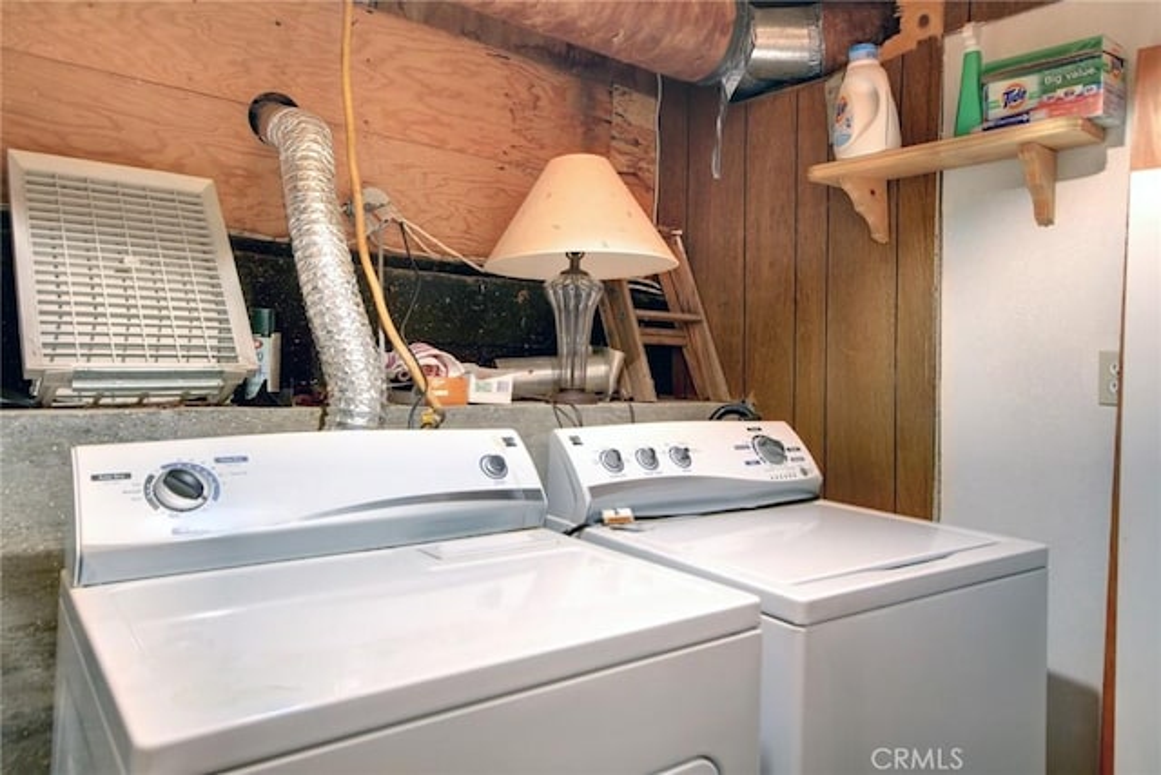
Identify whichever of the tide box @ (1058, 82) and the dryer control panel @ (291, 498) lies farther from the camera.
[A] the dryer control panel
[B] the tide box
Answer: [B]
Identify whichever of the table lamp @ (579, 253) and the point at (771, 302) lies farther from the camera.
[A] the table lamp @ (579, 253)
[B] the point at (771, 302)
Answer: [B]
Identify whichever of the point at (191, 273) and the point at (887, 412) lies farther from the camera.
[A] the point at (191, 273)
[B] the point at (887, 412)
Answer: [B]
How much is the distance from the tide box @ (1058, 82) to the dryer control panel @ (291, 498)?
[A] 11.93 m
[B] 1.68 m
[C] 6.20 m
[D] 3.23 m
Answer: [B]
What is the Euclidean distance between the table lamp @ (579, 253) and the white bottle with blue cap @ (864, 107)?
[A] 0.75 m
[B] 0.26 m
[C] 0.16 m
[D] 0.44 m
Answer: [A]
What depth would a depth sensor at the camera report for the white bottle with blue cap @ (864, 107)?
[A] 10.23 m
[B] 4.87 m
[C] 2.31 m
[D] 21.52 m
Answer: [C]
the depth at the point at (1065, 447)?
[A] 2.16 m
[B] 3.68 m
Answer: [A]
